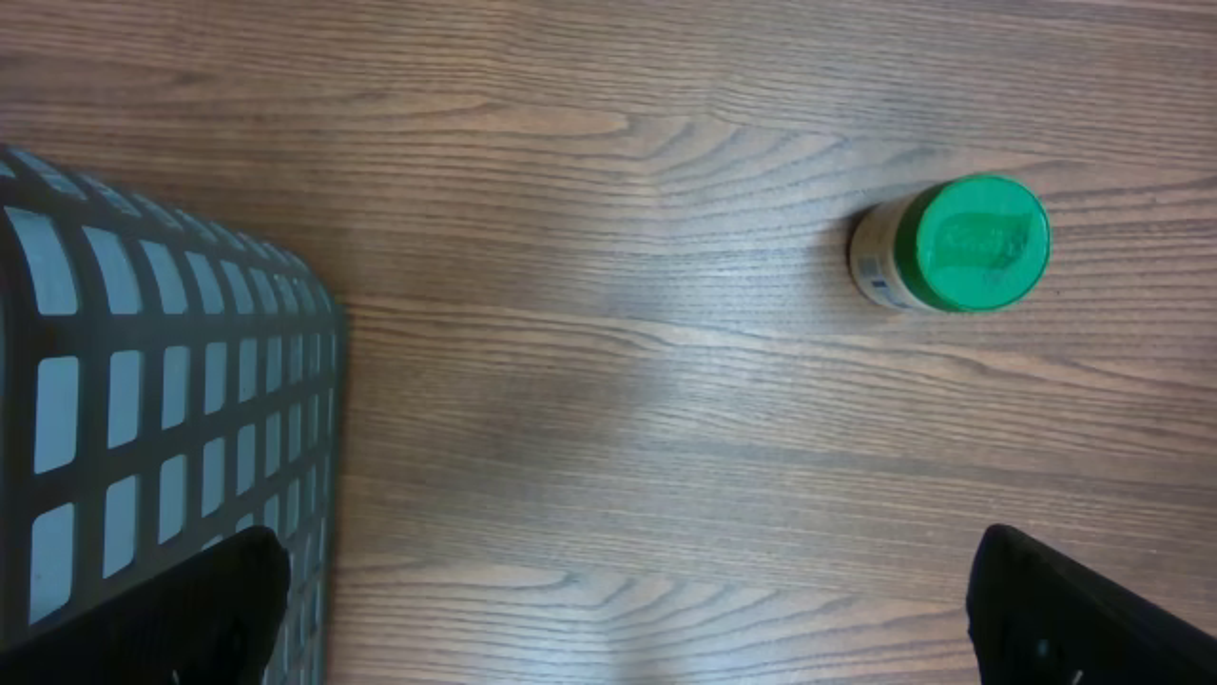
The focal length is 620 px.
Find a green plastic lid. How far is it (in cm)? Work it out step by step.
Location: (974, 234)
Endpoints: (896, 243), (1050, 243)
Span in the image = 1050 - 896 = 154 px
Actual span ≈ 7.0 cm
Depth = focal length · actual span / span in the image = 620 · 7.0 / 154 = 28.2 cm
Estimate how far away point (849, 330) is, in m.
0.381
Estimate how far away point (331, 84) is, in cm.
37.0
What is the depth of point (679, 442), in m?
0.386
